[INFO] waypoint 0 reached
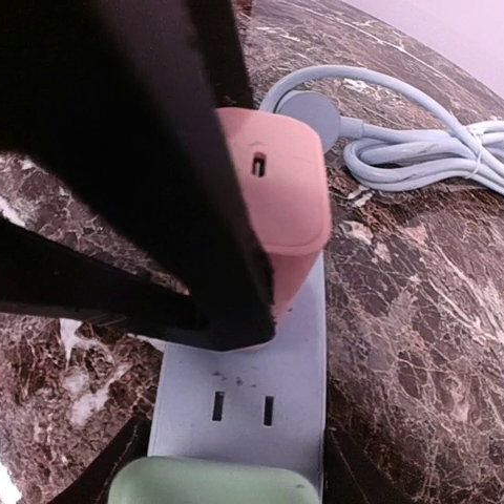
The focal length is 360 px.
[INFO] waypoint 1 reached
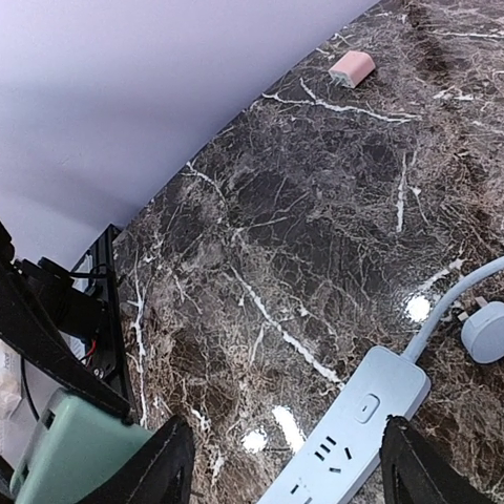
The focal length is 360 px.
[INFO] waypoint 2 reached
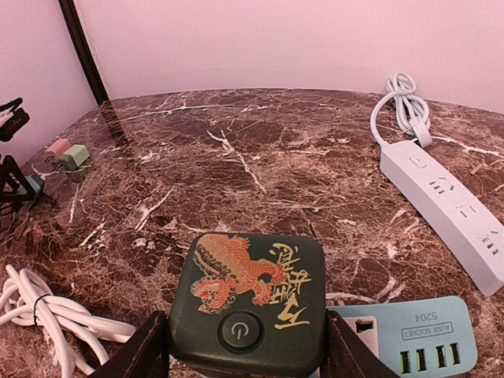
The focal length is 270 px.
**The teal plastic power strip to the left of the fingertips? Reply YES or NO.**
NO.

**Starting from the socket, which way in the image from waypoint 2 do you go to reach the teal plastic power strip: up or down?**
down

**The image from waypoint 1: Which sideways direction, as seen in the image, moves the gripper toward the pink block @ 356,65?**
right

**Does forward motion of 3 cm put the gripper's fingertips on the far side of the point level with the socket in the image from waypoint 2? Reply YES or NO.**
NO.

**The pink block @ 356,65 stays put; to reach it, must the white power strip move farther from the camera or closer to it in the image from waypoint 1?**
farther

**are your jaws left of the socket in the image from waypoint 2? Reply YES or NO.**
YES.

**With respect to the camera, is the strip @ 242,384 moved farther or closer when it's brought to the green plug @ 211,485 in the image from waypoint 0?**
closer

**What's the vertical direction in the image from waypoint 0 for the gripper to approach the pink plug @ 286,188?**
up

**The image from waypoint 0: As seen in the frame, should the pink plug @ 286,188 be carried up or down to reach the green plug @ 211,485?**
down

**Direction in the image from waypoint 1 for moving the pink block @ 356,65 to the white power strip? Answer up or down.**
down

